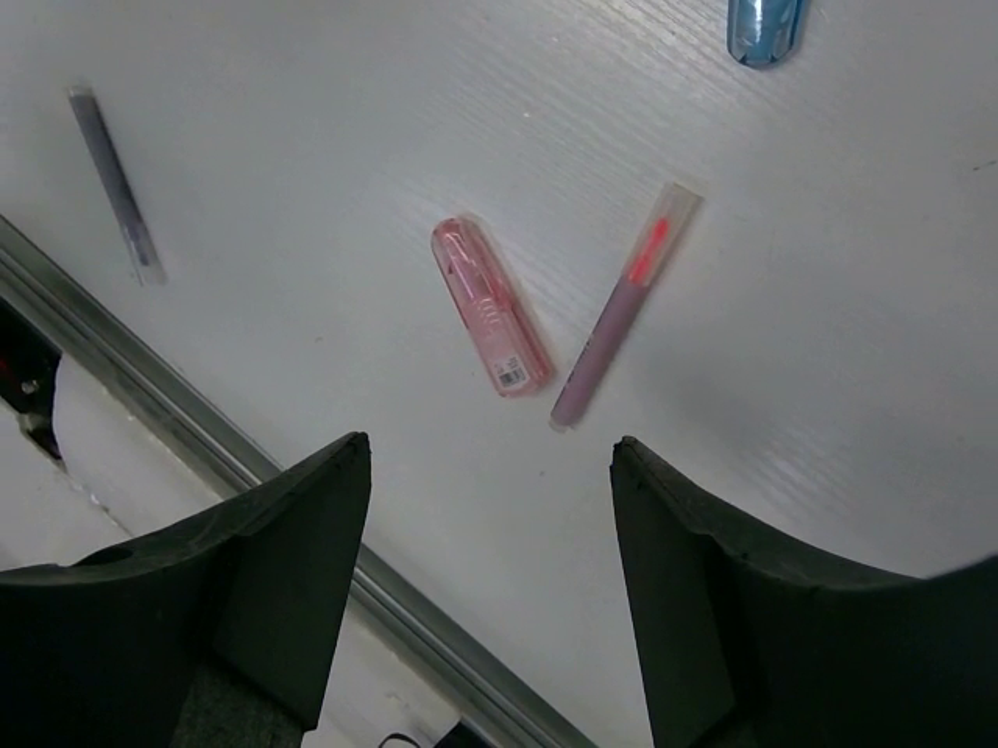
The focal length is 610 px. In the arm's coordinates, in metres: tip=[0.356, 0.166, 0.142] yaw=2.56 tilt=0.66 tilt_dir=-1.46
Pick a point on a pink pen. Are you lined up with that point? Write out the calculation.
Pink pen: pixel (677, 203)
Going straight down, the gripper lands at: (633, 318)
Offset right in the image ≈ 0.014 m
Offset up in the image ≈ 0.046 m
Image right, in the arm's axes = (cos(yaw), sin(yaw)) = (cos(2.56), sin(2.56)) = (-0.836, 0.549)
Image up, in the arm's axes = (-sin(yaw), cos(yaw)) = (-0.549, -0.836)
Move = offset right × image right + offset up × image up = 0.014 × (-0.836, 0.549) + 0.046 × (-0.549, -0.836) = (-0.037, -0.031) m
Goal = tip + move = (0.356, 0.166) + (-0.037, -0.031) = (0.319, 0.135) m
Length of the move = √((-0.037)² + (-0.031)²) = 0.048 m
Lined up (within 0.02 m)? 0.048 ≥ 0.02, so no
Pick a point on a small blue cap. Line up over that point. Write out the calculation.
Small blue cap: pixel (764, 27)
Going straight down, the gripper lands at: (633, 318)
Offset right in the image ≈ 0.038 m
Offset up in the image ≈ 0.103 m
Image right, in the arm's axes = (cos(yaw), sin(yaw)) = (cos(2.56), sin(2.56)) = (-0.836, 0.549)
Image up, in the arm's axes = (-sin(yaw), cos(yaw)) = (-0.549, -0.836)
Move = offset right × image right + offset up × image up = 0.038 × (-0.836, 0.549) + 0.103 × (-0.549, -0.836) = (-0.088, -0.065) m
Goal = tip + move = (0.356, 0.166) + (-0.088, -0.065) = (0.268, 0.101) m
Length of the move = √((-0.088)² + (-0.065)²) = 0.109 m
Lined up to begin with (within 0.02 m)? 0.109 ≥ 0.02, so no
